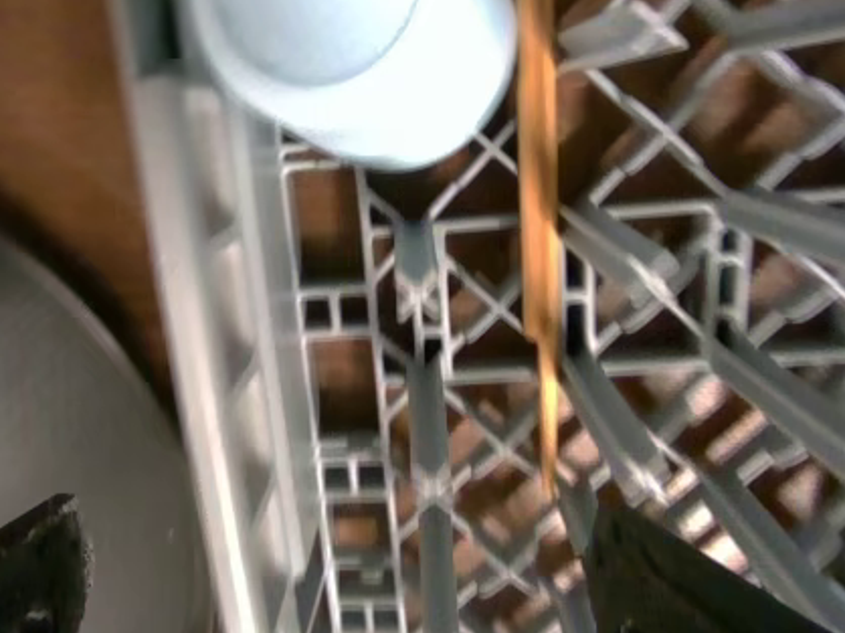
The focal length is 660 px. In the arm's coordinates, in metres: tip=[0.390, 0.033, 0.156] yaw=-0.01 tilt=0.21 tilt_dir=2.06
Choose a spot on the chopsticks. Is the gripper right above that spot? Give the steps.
Chopsticks: at (540, 193)
Where the gripper would land: (377, 289)
Gap right in the image ≈ 0.052 m
Gap up in the image ≈ 0.037 m
Image right, in the arm's axes = (cos(yaw), sin(yaw)) = (cos(-0.01), sin(-0.01)) = (1.000, -0.010)
Image up, in the arm's axes = (-sin(yaw), cos(yaw)) = (0.010, 1.000)
Move = gap right × image right + gap up × image up = 0.052 × (1.000, -0.010) + 0.037 × (0.010, 1.000) = (0.052, 0.036) m
Target = tip + move = (0.390, 0.033) + (0.052, 0.036) = (0.442, 0.069) m
Distance to move = √(0.052² + 0.036²) = 0.063 m
Lined up (within 0.02 m)? 0.063 ≥ 0.02, so no
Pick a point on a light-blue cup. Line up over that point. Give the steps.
Light-blue cup: at (350, 21)
Where the gripper would land: (377, 289)
Gap right in the image ≈ -0.003 m
Gap up in the image ≈ 0.077 m
Image right, in the arm's axes = (cos(yaw), sin(yaw)) = (cos(-0.01), sin(-0.01)) = (1.000, -0.010)
Image up, in the arm's axes = (-sin(yaw), cos(yaw)) = (0.010, 1.000)
Move = gap right × image right + gap up × image up = -0.003 × (1.000, -0.010) + 0.077 × (0.010, 1.000) = (-0.002, 0.077) m
Target = tip + move = (0.390, 0.033) + (-0.002, 0.077) = (0.388, 0.110) m
Distance to move = √((-0.002)² + 0.077²) = 0.077 m
Lined up before moving (within 0.02 m)? 0.077 ≥ 0.02, so no
